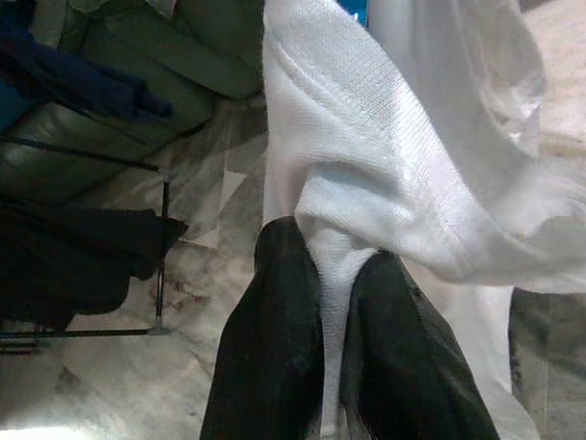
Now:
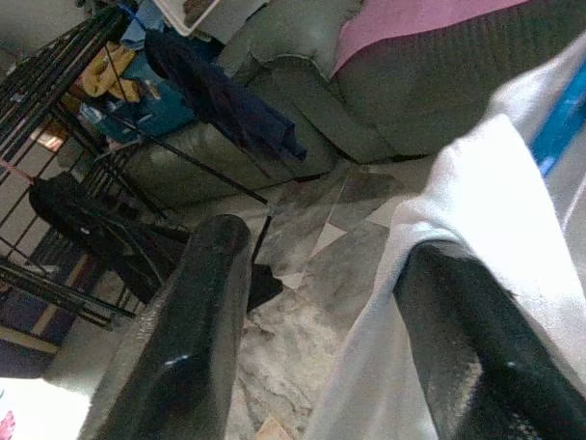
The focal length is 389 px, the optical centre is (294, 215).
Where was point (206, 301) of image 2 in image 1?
on the gripper
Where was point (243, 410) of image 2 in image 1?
[203, 378]
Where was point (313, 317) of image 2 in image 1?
[240, 268]
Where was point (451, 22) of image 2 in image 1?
out of view
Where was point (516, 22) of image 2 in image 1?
out of view
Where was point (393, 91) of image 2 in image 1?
[244, 12]
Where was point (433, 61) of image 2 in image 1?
out of view
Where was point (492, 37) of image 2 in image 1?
out of view
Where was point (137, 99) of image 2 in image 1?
out of view
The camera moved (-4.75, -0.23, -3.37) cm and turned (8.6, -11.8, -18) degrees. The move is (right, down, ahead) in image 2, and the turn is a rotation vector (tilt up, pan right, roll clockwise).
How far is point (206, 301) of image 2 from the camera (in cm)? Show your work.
In image 1: it moves with the camera, so can't triangulate
Estimated depth ≈ 6.4 cm
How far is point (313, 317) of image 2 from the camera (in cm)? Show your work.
In image 1: (240, 268)
Lens distortion: small
With the camera's turn undone = (240, 268) rotated by (-8.6, 11.8, 18) degrees = (296, 320)
Shift in x = 296 - 313 = -17 px
Pixels from centre = 296 - 294 = 2 px
Depth = (focal length * move right - pixels from centre * move ahead) / shift = (389 * (-4.75) - 2 * (-3.37)) / (-17) = (-1847.75 - (-6.74)) / (-17) = -1841.01 / (-17) = 108.3 cm
